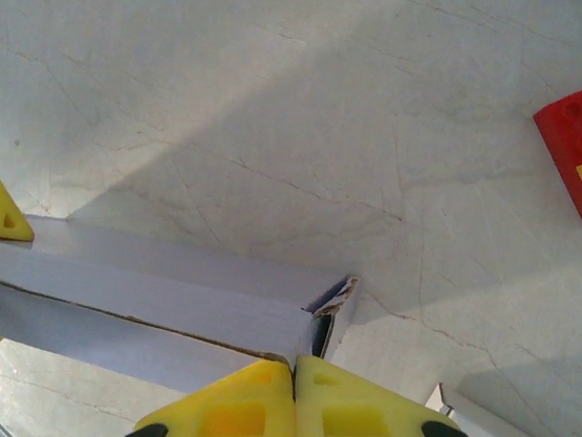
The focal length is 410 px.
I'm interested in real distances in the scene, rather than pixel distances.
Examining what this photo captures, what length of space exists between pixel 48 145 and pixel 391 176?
23.3 cm

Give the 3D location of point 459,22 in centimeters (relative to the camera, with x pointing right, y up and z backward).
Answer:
(9.1, 10.5, -22.2)

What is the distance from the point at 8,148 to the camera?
0.957 ft

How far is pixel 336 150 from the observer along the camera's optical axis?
237 millimetres

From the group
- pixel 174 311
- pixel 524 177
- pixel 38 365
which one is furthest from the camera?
pixel 38 365

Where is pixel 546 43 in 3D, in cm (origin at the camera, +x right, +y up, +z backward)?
(13.1, 9.0, -21.2)

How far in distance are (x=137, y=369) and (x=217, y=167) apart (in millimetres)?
161

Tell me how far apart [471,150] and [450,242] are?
0.050 metres

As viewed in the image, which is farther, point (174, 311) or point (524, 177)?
point (524, 177)

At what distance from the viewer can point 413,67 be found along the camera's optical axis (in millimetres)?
227

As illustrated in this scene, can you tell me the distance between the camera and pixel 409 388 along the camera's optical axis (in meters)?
0.226

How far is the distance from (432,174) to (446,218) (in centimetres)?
2.5

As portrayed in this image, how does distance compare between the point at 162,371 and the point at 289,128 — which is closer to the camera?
the point at 162,371

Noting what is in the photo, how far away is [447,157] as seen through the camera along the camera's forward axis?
223mm

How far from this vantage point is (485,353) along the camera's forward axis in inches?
8.55

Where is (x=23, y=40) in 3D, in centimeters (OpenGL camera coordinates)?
(-19.0, 12.7, -28.9)

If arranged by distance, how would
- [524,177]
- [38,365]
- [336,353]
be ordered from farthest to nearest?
[38,365]
[336,353]
[524,177]

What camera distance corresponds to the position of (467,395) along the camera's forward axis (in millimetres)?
219

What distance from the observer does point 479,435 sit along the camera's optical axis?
0.619ft

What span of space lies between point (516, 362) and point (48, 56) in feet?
1.149

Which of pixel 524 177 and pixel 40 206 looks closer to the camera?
pixel 524 177

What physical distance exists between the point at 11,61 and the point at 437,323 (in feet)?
1.099

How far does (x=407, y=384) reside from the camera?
0.226 m
